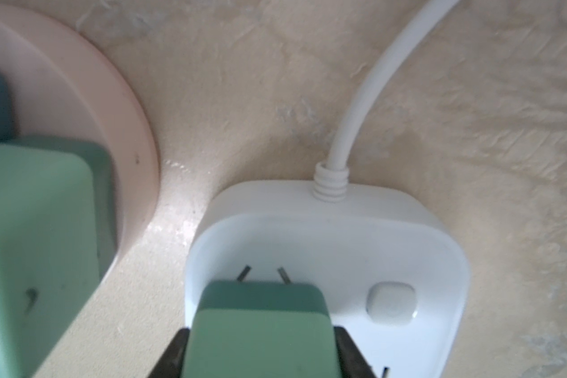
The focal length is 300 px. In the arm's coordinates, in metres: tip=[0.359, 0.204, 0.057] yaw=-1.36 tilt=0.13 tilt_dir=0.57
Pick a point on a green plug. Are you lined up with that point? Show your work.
Green plug: pixel (261, 377)
Where the gripper would land: (261, 263)
Gap right in the image ≈ 0.003 m
Gap up in the image ≈ 0.014 m, ignoring height (the point only appears below the landing spot because of the viewpoint)
Image right, in the arm's axes = (cos(yaw), sin(yaw)) = (cos(-1.36), sin(-1.36)) = (0.209, -0.978)
Image up, in the arm's axes = (-sin(yaw), cos(yaw)) = (0.978, 0.209)
Move = gap right × image right + gap up × image up = 0.003 × (0.209, -0.978) + 0.014 × (0.978, 0.209) = (0.014, 0.000) m
New position = tip + move = (0.359, 0.204) + (0.014, 0.000) = (0.373, 0.204) m
Distance to move = √(0.014² + 0.000²) = 0.014 m
Lined up (within 0.02 m)? 0.014 < 0.02, so yes
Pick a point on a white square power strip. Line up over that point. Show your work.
White square power strip: pixel (392, 248)
Where the gripper would land: (261, 263)
Gap right in the image ≈ 0.044 m
Gap up in the image ≈ 0.026 m
Image right, in the arm's axes = (cos(yaw), sin(yaw)) = (cos(-1.36), sin(-1.36)) = (0.209, -0.978)
Image up, in the arm's axes = (-sin(yaw), cos(yaw)) = (0.978, 0.209)
Move = gap right × image right + gap up × image up = 0.044 × (0.209, -0.978) + 0.026 × (0.978, 0.209) = (0.035, -0.038) m
New position = tip + move = (0.359, 0.204) + (0.035, -0.038) = (0.394, 0.166) m
Distance to move = √(0.035² + (-0.038)²) = 0.052 m
Lined up already (within 0.02 m)? 0.052 ≥ 0.02, so no
